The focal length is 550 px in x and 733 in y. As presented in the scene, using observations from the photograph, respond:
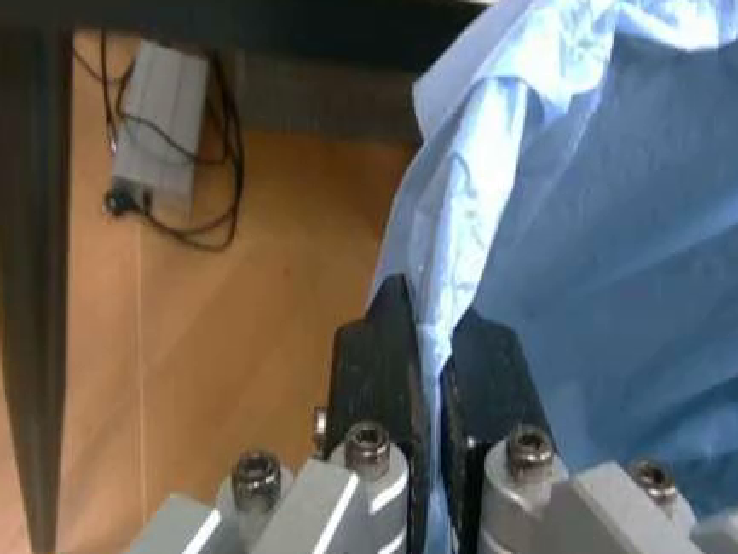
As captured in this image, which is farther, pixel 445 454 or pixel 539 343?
pixel 539 343

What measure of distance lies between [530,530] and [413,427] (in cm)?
2.3

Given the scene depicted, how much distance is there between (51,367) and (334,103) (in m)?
0.835

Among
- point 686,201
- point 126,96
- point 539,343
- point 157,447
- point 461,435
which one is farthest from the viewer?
point 126,96

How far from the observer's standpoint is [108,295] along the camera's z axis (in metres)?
0.920

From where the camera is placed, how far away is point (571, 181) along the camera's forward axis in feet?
0.577

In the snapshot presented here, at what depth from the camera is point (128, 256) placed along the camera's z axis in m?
0.960

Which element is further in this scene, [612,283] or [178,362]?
[178,362]

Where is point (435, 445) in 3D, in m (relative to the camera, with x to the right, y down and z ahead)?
(0.013, 0.024, 0.106)

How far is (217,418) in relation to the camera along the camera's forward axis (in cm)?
90.1

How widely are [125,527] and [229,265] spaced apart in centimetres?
38.2

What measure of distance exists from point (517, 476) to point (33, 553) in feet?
2.551

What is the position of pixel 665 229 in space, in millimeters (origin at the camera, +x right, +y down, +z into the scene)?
(104, -12, 193)

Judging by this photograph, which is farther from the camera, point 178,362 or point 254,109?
point 254,109

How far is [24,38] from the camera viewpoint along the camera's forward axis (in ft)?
0.880

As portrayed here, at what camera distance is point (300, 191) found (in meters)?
1.143

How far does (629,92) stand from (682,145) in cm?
2.9

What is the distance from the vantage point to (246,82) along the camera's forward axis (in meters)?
1.123

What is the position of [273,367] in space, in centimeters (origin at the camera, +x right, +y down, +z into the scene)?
(-16.7, 12.0, 96.8)

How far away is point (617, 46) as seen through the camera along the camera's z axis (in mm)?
150

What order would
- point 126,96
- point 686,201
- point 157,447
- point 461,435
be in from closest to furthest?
point 461,435 < point 686,201 < point 157,447 < point 126,96

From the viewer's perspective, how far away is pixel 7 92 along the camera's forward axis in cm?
28.8

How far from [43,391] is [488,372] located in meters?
0.460
